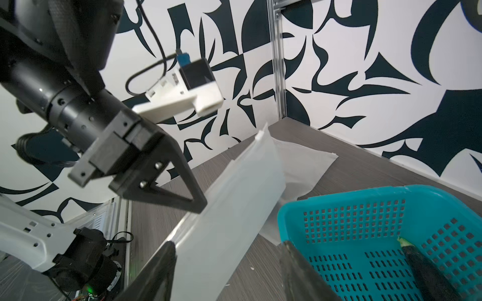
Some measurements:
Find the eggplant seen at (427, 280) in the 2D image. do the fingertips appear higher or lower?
Higher
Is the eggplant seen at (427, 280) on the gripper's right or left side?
Right
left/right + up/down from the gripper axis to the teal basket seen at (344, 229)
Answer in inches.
Right 8.2 in; down 6.9 in
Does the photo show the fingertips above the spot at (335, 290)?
Yes
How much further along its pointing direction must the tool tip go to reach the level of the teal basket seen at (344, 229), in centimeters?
16.2 cm
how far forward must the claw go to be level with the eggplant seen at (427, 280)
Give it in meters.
0.080 m
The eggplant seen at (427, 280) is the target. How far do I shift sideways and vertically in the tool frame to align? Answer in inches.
Right 11.0 in; down 6.9 in
